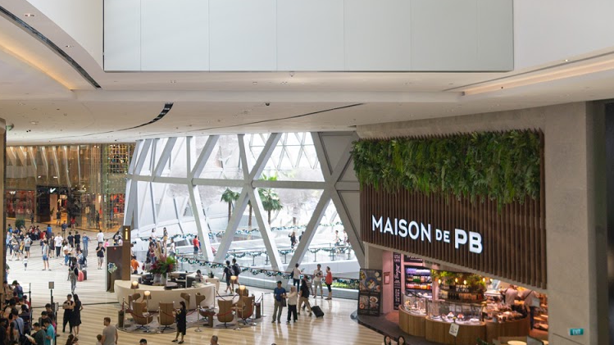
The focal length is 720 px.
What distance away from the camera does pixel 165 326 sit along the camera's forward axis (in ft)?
63.1

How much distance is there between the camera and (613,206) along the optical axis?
38.2 feet

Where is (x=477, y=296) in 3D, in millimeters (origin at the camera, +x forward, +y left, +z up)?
(19095, -4276, -3135)

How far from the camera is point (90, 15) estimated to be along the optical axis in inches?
306

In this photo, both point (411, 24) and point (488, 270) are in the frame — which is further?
point (488, 270)

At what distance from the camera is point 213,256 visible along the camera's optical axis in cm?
3274

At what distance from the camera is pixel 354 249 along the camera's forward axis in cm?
2324

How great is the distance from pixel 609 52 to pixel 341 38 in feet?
10.1

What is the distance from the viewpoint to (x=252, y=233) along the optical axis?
33180 millimetres

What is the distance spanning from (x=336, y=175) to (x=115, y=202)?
933 inches

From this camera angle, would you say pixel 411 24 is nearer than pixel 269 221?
Yes

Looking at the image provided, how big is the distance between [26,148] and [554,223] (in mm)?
40979

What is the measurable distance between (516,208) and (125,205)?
3250cm

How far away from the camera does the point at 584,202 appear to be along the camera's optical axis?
1186 centimetres

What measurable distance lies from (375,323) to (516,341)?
4226 mm

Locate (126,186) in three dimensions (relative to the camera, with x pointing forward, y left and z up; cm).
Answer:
(4419, 1138, -88)

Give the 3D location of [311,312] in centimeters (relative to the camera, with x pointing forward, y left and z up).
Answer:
(2150, -6, -412)

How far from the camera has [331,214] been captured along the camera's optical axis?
38.5 metres

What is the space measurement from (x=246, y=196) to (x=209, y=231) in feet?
17.7

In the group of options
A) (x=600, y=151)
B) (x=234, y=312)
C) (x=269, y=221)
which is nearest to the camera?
(x=600, y=151)

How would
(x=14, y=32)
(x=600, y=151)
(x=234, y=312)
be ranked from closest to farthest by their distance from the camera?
(x=14, y=32), (x=600, y=151), (x=234, y=312)

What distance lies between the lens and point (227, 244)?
101ft

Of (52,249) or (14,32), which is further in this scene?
(52,249)
